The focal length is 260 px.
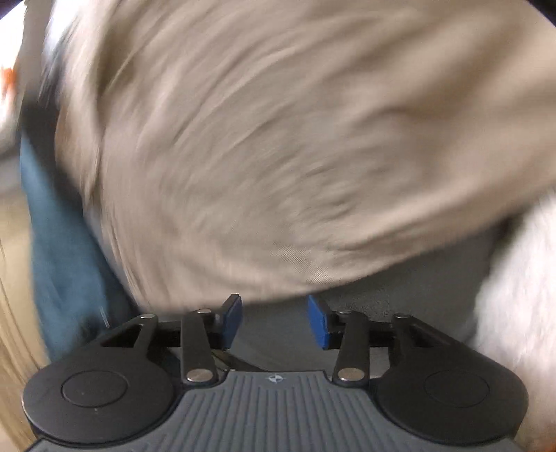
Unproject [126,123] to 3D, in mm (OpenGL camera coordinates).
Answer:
(-168, 130, -240)

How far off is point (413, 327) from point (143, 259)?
1.178ft

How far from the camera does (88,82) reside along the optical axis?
0.758ft

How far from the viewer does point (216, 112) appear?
0.17 metres

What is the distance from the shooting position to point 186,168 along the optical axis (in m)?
0.22

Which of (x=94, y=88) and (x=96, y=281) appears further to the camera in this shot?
(x=96, y=281)

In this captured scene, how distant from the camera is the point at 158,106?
202 mm

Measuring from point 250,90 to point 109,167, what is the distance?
26.8cm

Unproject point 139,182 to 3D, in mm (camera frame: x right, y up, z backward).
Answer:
(-161, 67, -274)

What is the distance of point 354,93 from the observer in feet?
0.40

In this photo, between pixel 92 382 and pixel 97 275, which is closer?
pixel 92 382

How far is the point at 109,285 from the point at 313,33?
580 mm

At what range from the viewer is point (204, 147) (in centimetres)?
19.6

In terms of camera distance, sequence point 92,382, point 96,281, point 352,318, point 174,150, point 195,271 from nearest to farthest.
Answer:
point 92,382 < point 352,318 < point 174,150 < point 195,271 < point 96,281

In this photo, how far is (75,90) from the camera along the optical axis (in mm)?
309

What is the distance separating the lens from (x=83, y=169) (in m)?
0.39

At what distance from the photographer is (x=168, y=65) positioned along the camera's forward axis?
0.572 feet

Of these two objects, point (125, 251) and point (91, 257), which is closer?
point (125, 251)

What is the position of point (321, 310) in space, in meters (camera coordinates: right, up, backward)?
(0.019, -0.029, -0.106)

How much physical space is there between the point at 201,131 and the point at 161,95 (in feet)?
0.20

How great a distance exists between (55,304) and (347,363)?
634 mm

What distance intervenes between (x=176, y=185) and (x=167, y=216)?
4.5 centimetres

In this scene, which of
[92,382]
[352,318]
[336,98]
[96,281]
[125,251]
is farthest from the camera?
[96,281]
